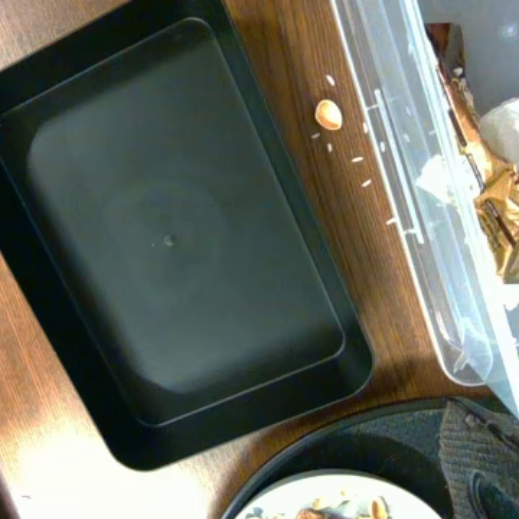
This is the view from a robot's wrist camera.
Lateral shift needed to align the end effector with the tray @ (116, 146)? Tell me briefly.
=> I'd say 2.7 in to the left.
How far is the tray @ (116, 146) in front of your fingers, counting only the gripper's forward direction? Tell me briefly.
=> About 9.7 in, forward only.
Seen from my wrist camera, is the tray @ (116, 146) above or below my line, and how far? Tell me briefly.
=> Go 0.1 in up.
